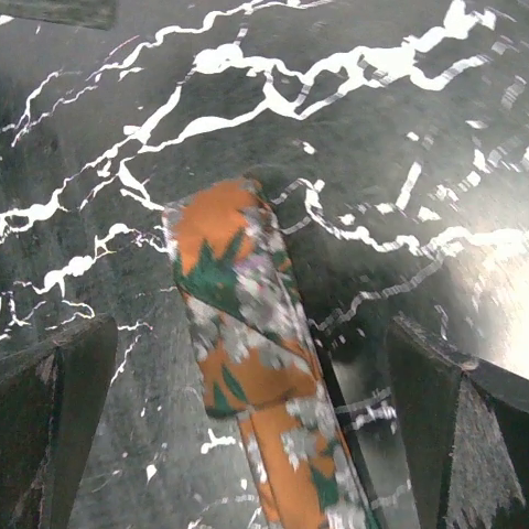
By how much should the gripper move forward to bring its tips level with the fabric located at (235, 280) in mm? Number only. 11
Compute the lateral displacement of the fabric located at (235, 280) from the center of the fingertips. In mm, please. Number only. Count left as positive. 4
